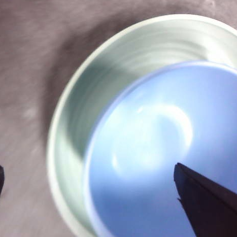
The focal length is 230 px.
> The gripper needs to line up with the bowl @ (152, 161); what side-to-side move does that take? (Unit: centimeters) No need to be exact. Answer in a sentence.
Relative to the jaws, the side-to-side position of the bowl @ (152, 161) is 5 cm to the right.
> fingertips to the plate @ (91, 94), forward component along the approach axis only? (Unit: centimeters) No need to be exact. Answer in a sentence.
The fingertips would come level with the plate @ (91, 94) after a forward move of 7 cm.
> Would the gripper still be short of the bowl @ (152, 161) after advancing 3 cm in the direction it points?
Yes
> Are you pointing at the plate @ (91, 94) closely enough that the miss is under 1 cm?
No
